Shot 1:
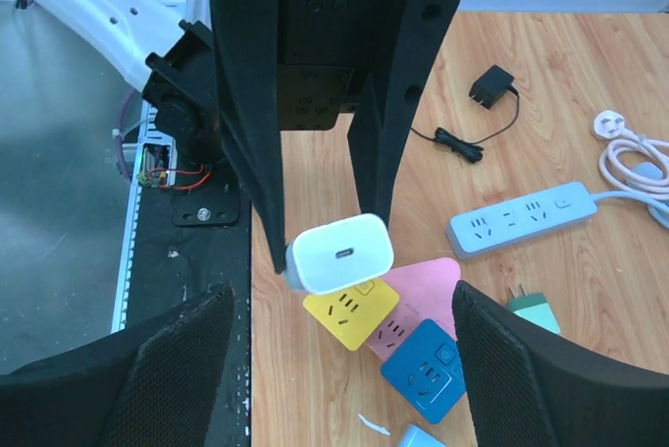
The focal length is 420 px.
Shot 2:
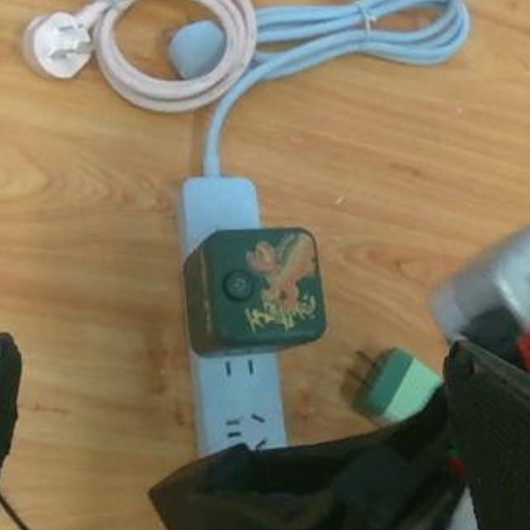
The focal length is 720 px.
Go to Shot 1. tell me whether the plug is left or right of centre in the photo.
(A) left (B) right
(B) right

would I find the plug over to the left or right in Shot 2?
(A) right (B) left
(B) left

